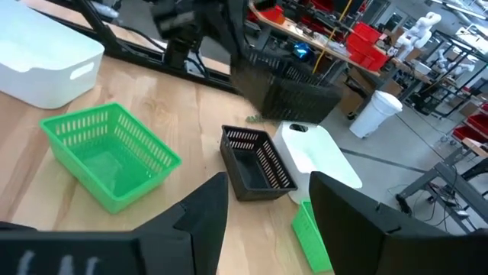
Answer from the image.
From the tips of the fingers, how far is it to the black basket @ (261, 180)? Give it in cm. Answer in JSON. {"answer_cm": 37.7}
